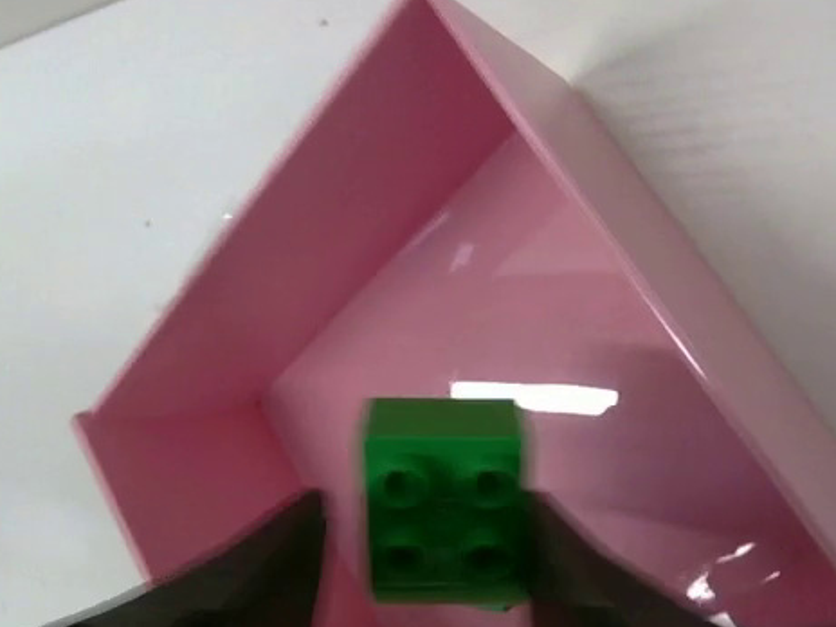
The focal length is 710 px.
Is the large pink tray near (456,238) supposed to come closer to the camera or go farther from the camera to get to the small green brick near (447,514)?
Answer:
Closer
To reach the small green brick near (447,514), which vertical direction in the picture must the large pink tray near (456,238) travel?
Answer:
Down
